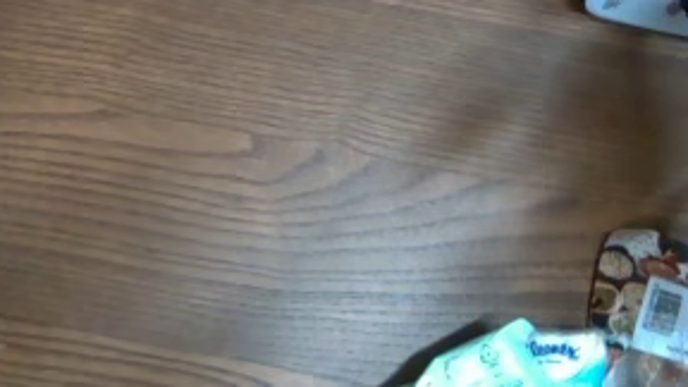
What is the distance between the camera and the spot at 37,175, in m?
Roughly 0.40 metres.
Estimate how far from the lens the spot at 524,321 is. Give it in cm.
Roughly 40 centimetres.
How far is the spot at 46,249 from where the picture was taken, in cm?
Roughly 40 centimetres.
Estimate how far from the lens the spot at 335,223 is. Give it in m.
Roughly 0.43 metres.
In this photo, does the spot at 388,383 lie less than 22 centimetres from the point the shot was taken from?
No.
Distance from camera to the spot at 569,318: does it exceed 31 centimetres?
Yes.
